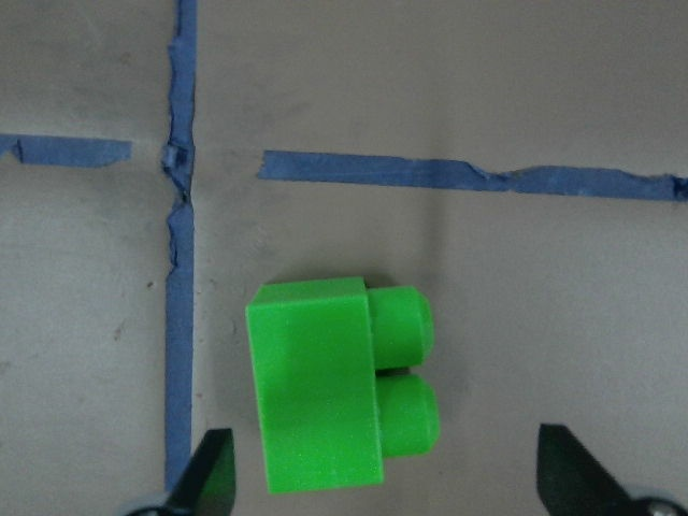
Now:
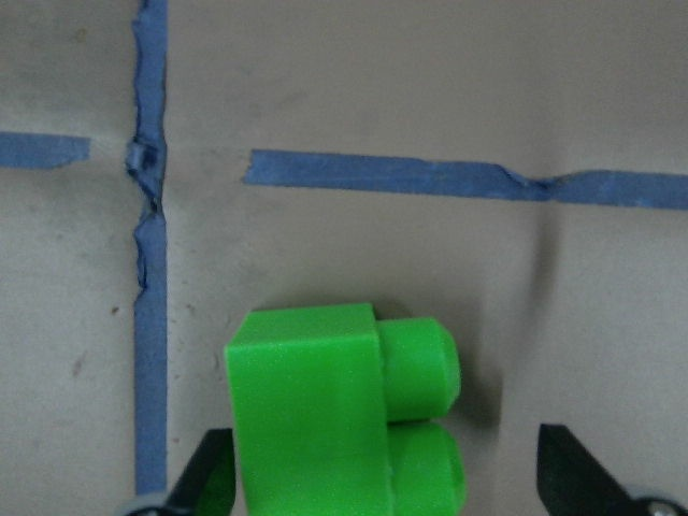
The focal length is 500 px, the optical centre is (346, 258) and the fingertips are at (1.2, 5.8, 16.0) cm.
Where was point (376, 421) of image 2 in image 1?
[366, 368]
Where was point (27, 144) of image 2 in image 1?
[79, 147]
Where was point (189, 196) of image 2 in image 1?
[213, 189]
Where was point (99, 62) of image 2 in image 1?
[140, 80]
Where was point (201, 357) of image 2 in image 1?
[221, 323]
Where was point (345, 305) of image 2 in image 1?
[341, 278]
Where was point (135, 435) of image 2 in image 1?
[166, 391]
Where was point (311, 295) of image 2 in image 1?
[313, 270]
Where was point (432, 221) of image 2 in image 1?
[412, 209]
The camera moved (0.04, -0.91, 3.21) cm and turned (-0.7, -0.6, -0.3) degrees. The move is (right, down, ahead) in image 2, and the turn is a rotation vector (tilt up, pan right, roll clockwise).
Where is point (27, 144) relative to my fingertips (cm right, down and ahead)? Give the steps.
Match in image 1: (79, 147)
Lens distortion: small
Corrected for the turn = (79, 147) rotated by (0.7, 0.6, 0.3) degrees = (86, 140)
Disparity in x = 86 - 27 = 59 px
Pixels from centre = 86 - 346 = -260 px
Depth = (focal length · move right - pixels from centre · move ahead) / disparity = (500 · 0.04 - (-260) · 3.21) / 59 = (20 - (-834.6)) / 59 = 854.6 / 59 = 14.5 cm
Right of the camera = (x - centre x) · depth / focal length = (27 - 346) · 14.5 / 500 = -9.3 cm
Down from the camera = (y - centre y) · depth / focal length = (144 - 258) · 14.5 / 500 = -3.3 cm
Offset = (right, down, depth) - fingertips = (-9.3, -3.3, 14.5) - (1.2, 5.8, 16.0) = (-10.5, -9.1, -1.5) cm
Would closing now pinch that exact spot? no
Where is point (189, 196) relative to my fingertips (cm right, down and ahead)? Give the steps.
Match in image 1: (213, 189)
Lens distortion: small
Corrected for the turn = (213, 189) rotated by (0.7, 0.6, 0.3) degrees = (219, 182)
Disparity in x = 219 - 189 = 30 px
Pixels from centre = 219 - 346 = -127 px
Depth = (focal length · move right - pixels from centre · move ahead) / disparity = (500 · 0.04 - (-127) · 3.21) / 30 = (20 - (-407.67)) / 30 = 427.67 / 30 = 14.3 cm
Right of the camera = (x - centre x) · depth / focal length = (189 - 346) · 14.3 / 500 = -4.5 cm
Down from the camera = (y - centre y) · depth / focal length = (196 - 258) · 14.3 / 500 = -1.8 cm
Offset = (right, down, depth) - fingertips = (-4.5, -1.8, 14.3) - (1.2, 5.8, 16.0) = (-5.7, -7.6, -1.7) cm
Would closing now pinch that exact spot? no
